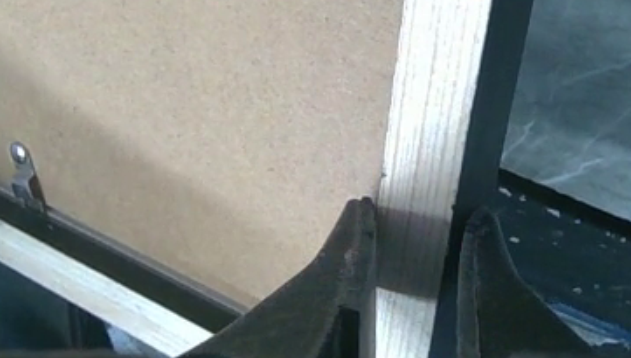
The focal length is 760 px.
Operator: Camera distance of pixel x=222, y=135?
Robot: 17.3 cm.
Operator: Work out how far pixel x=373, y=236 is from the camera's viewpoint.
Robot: 12.5 cm.
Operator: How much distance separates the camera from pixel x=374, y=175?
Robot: 15.0 cm.
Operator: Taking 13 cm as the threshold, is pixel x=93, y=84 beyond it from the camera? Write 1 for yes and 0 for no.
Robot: 1
